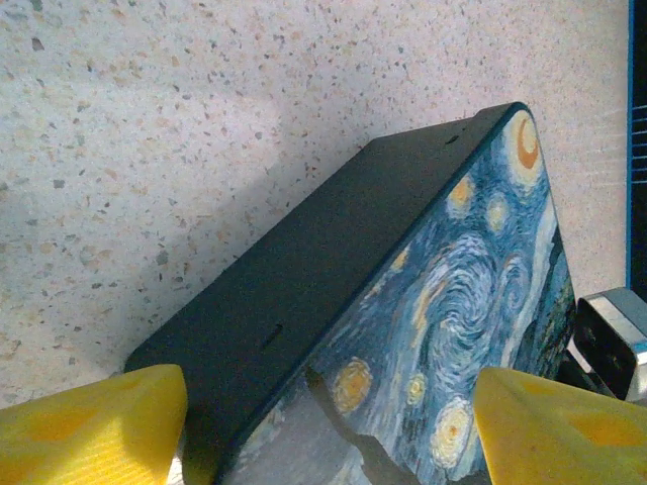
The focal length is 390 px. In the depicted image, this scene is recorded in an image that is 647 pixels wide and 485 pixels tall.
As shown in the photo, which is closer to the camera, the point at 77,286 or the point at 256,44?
the point at 77,286

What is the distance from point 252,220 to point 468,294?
88mm

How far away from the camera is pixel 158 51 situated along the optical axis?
135 mm

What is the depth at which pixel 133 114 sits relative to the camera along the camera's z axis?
131mm

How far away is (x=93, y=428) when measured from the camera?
0.203 feet

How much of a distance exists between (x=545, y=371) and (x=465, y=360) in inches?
2.98

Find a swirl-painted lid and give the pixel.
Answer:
(404, 293)

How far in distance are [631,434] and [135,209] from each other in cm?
14.0

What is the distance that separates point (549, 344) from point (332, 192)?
0.123 m

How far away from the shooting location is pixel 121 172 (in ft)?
0.425

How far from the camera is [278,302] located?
0.375 feet

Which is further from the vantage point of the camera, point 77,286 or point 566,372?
point 566,372

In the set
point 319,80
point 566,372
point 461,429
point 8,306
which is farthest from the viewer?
point 566,372

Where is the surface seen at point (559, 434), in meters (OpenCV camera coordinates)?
(0.037, 0.030, 0.061)

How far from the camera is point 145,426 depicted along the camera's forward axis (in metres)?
0.074

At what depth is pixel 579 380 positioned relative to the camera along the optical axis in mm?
220

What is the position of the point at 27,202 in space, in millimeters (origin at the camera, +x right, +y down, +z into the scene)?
(-86, -11, 113)

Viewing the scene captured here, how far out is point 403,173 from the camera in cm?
14.5
